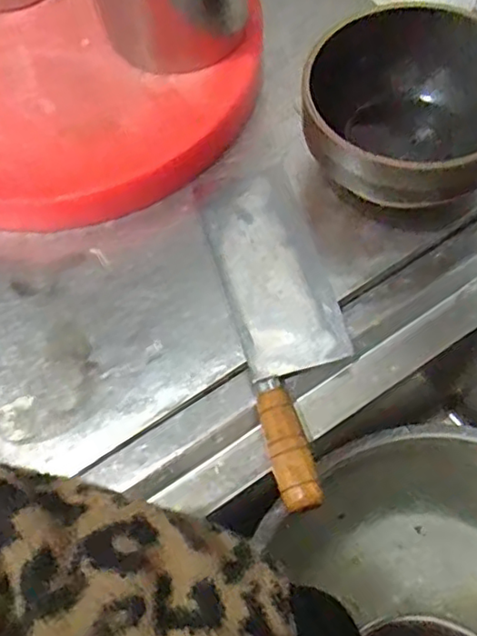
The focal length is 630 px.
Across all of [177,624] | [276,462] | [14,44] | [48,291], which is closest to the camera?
[177,624]

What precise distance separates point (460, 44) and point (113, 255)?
13.54 inches

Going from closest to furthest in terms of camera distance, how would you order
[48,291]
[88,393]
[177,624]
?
[177,624]
[88,393]
[48,291]

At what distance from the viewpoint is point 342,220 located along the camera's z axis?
561 mm

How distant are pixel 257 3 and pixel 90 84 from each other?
183 mm

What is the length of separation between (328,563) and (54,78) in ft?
1.73

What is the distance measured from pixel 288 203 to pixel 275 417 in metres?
0.21

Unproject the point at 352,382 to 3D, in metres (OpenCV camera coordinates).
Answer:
(0.093, 0.053, 0.509)

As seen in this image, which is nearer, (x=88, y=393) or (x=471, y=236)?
(x=88, y=393)

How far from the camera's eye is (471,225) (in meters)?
0.57

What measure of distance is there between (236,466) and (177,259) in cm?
18.8

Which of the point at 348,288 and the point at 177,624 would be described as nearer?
the point at 177,624

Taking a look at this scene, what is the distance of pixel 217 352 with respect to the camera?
50.8 cm

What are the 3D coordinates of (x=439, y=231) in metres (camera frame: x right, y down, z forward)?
(0.178, -0.077, 0.554)

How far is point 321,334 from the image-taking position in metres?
0.51

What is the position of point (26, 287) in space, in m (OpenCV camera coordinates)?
(-0.181, -0.026, 0.547)

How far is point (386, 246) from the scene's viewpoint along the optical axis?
546 millimetres

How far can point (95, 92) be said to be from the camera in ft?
1.93

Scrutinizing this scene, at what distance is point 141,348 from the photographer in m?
0.52

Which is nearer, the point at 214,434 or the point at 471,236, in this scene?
the point at 214,434

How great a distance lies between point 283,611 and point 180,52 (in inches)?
19.60

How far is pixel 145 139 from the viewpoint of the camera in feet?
1.84

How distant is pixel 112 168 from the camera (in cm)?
54.8
